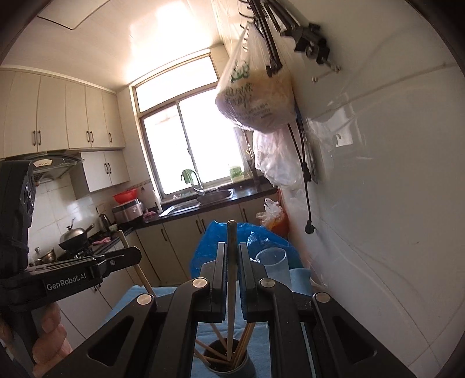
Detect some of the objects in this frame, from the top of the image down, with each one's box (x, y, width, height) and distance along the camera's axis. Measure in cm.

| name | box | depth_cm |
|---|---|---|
| white plastic bag | [215, 23, 81, 110] | 40.5 |
| white plastic bag | [253, 128, 50, 61] | 60.3 |
| red plastic basin | [113, 188, 24, 16] | 186.8 |
| stainless steel sink | [197, 189, 37, 16] | 161.9 |
| white plastic bag | [256, 198, 29, 32] | 120.3 |
| silver rice cooker | [112, 199, 32, 25] | 154.1 |
| stainless steel sink | [160, 199, 40, 18] | 175.1 |
| black electric kettle | [99, 213, 12, 19] | 164.2 |
| blue plastic bag | [190, 221, 113, 57] | 74.0 |
| clear plastic cup | [255, 247, 37, 43] | 42.8 |

